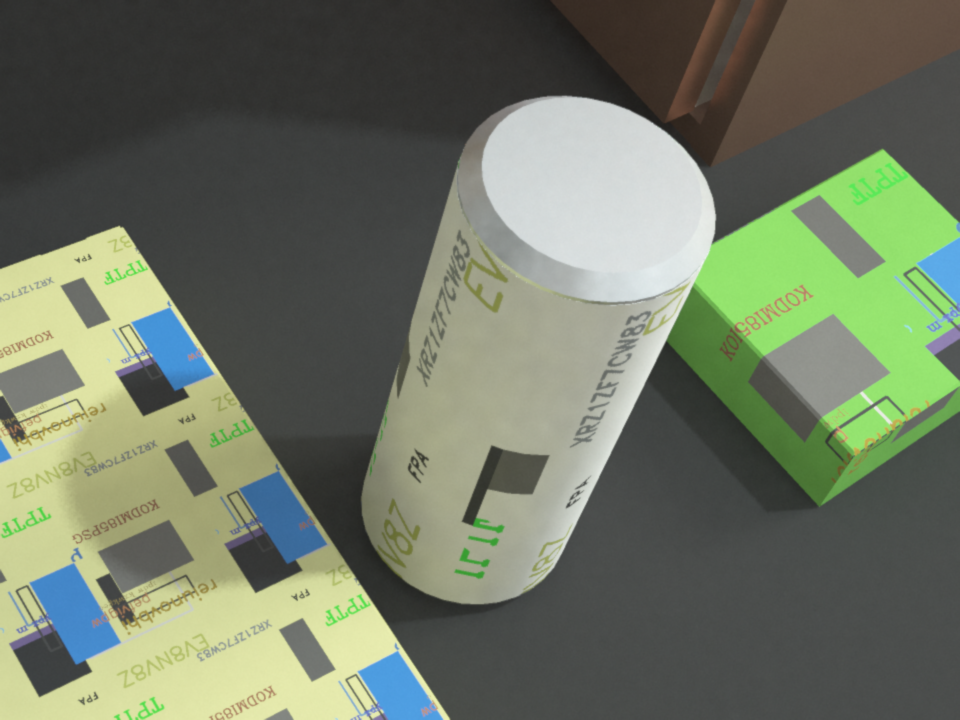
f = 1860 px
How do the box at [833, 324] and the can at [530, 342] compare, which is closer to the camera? The can.
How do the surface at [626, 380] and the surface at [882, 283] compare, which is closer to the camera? The surface at [626, 380].
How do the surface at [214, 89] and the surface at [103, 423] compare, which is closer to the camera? The surface at [103, 423].
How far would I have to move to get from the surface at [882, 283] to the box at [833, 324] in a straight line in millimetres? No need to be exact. 23 mm.
